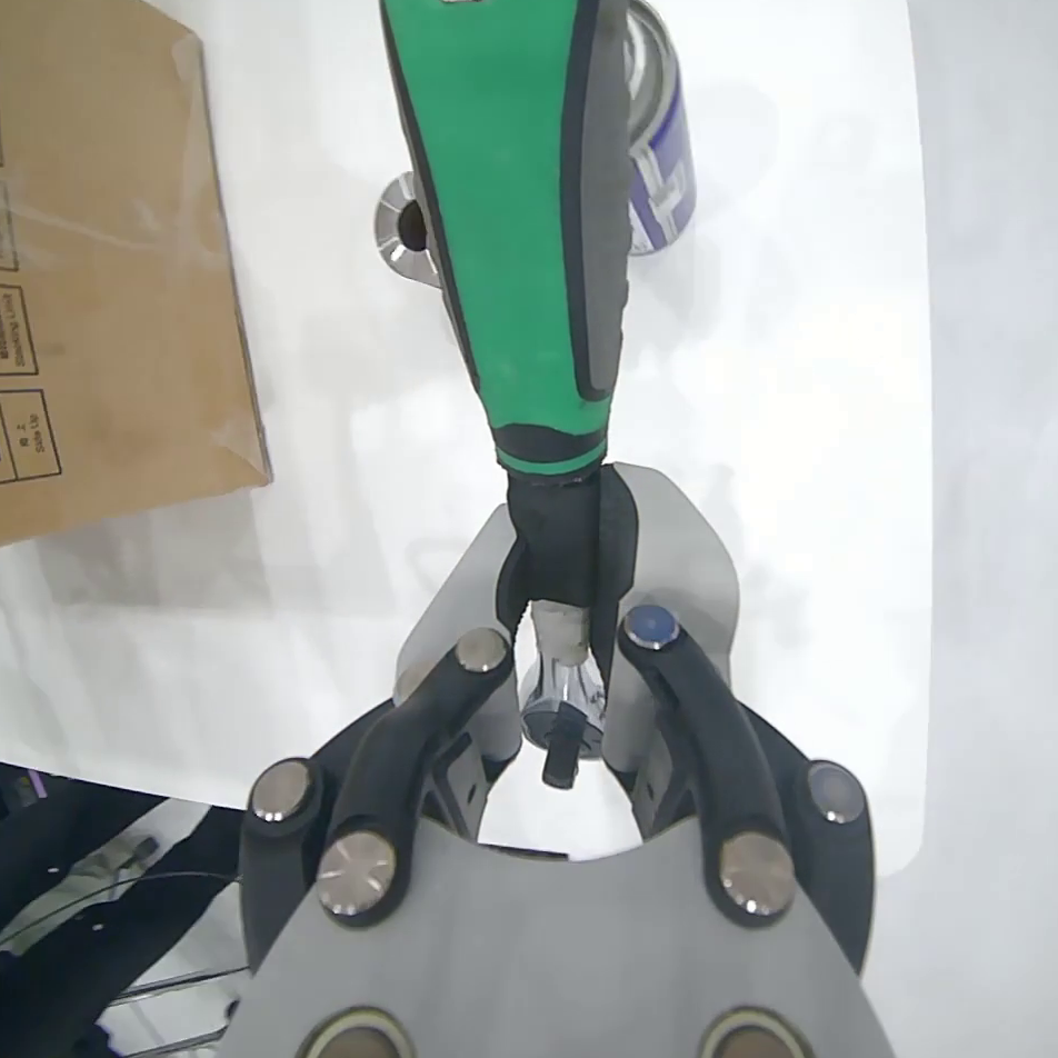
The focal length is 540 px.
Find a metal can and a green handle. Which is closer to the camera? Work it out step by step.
Metal can: at (660, 190), depth ≈ 16.1 cm
Green handle: at (512, 92), depth ≈ 5.4 cm
Compare the depths: 5.4 < 16.1
Closer: green handle
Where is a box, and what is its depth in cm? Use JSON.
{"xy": [68, 361], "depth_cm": 20.7}
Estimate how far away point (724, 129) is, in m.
0.204
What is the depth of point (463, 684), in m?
0.080
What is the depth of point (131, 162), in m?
0.228
